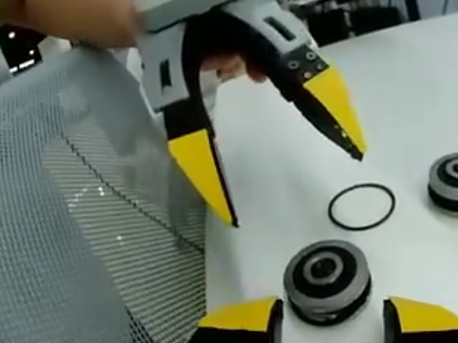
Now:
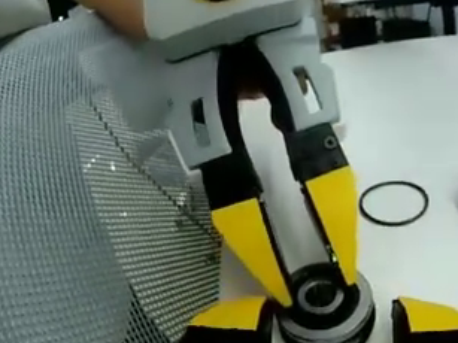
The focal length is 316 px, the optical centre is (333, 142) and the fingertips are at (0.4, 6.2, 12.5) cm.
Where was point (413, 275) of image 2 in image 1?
[388, 275]
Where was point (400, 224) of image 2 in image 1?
[370, 227]
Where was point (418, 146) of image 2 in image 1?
[385, 146]
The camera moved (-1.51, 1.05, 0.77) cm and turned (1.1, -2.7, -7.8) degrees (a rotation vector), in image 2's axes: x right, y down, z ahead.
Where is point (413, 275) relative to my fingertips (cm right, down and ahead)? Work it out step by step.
Match in image 1: (388, 275)
Lens distortion: too large to triangulate
Depth by eye ≈ 14.0 cm
Right of the camera ≈ 3.9 cm
Down from the camera ≈ 6.4 cm
From the fingertips = (right, down, depth) - fingertips = (3.9, 6.4, 14.0) - (0.4, 6.2, 12.5) = (3.5, 0.2, 1.5) cm
If I closed now, would that point be between the fingertips? maybe
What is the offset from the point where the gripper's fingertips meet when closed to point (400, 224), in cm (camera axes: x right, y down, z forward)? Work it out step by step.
Match in image 1: (370, 227)
Lens distortion: too large to triangulate
Depth by eye ≈ 17.3 cm
Right of the camera ≈ 3.8 cm
Down from the camera ≈ 4.7 cm
From the fingertips = (right, down, depth) - fingertips = (3.8, 4.7, 17.3) - (0.4, 6.2, 12.5) = (3.4, -1.5, 4.8) cm
If I closed now, would that point be between the fingertips? no
